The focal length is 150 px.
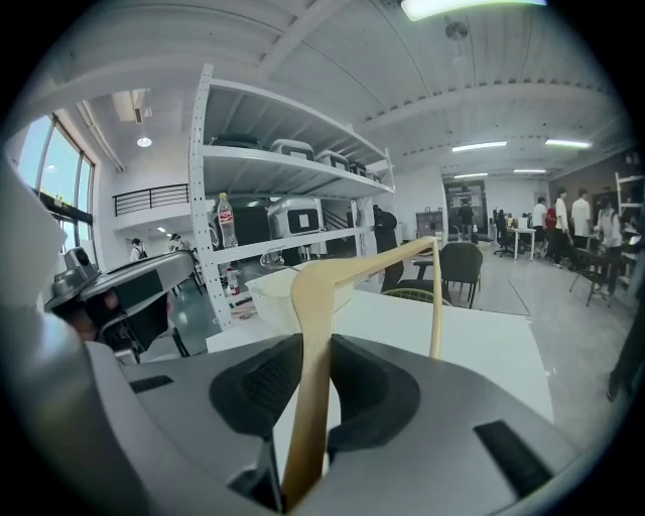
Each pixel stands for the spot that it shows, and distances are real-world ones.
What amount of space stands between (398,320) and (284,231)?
75.4cm

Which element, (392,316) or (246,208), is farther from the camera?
(246,208)

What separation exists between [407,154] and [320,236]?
4249 mm

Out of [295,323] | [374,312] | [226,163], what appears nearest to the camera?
[295,323]

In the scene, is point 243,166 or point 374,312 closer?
point 374,312

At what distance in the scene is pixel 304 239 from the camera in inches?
30.37

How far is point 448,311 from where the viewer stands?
0.370m

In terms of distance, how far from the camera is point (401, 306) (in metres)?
0.466

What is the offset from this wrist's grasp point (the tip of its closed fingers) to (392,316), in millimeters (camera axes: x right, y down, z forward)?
(230, 119, 319)

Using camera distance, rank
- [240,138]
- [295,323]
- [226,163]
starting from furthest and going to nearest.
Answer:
[240,138]
[226,163]
[295,323]

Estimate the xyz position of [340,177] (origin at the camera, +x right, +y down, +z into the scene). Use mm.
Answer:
(157, -635, 1075)

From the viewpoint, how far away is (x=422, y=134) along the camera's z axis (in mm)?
2229

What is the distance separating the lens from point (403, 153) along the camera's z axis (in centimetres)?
318.6

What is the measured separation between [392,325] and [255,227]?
71.4cm

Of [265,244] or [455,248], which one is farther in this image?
[455,248]

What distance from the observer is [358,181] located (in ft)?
3.794

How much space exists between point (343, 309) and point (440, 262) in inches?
54.59

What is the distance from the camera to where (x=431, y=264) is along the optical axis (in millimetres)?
1266

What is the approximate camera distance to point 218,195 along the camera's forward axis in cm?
93.1

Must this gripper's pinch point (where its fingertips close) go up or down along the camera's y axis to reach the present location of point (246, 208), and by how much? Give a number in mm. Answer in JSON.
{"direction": "up", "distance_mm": 308}

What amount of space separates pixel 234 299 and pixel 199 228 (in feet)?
2.040

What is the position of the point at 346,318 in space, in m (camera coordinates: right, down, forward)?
(0.085, 0.187, 0.467)

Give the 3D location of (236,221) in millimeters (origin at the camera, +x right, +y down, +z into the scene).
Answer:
(-391, -186, 652)

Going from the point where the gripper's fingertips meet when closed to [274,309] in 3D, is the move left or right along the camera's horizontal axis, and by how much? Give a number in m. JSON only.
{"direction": "left", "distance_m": 0.116}

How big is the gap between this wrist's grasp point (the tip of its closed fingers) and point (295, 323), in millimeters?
299

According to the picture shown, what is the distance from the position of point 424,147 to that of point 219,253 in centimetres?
458.3

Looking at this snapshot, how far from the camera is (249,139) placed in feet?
2.205
